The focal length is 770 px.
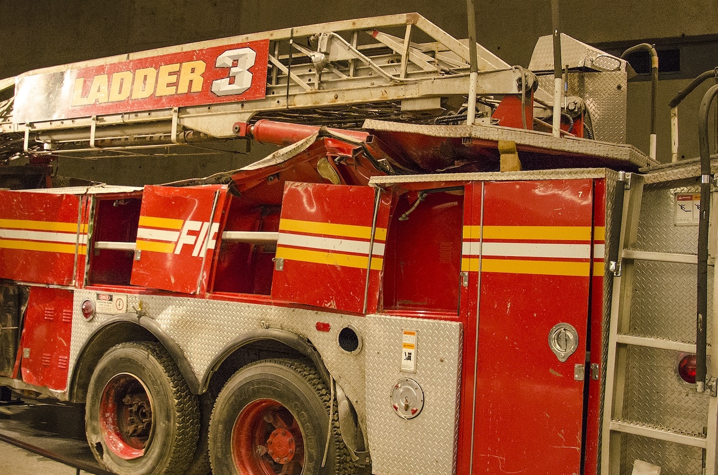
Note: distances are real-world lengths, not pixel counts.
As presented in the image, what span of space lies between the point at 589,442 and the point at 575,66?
3.46 metres

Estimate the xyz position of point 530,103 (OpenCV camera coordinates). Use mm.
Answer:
(1238, -975, 5653)

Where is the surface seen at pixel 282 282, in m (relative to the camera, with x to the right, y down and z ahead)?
(-0.53, 0.31, 5.33)

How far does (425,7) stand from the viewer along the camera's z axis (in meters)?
11.0

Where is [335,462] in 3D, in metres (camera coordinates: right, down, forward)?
(-0.16, 1.46, 5.10)

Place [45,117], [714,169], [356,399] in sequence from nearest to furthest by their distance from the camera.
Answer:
[714,169]
[356,399]
[45,117]

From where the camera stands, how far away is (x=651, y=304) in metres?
4.40

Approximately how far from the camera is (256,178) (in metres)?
5.86

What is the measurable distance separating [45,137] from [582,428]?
6.15m

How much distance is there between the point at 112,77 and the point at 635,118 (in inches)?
255

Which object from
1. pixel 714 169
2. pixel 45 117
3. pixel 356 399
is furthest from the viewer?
pixel 45 117

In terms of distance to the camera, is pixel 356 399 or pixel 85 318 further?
pixel 85 318

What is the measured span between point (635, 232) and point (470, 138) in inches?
43.7

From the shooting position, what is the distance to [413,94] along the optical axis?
19.3 ft

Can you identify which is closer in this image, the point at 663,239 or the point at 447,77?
the point at 663,239

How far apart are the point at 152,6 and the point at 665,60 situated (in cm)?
839

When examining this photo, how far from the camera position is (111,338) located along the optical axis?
22.0 ft

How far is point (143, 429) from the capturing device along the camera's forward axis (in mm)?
6514

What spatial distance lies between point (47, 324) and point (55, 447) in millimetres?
1227

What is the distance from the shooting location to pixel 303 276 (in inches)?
206

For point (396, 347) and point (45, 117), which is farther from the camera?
point (45, 117)

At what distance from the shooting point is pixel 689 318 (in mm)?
4291

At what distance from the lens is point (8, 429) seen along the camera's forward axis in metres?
7.92
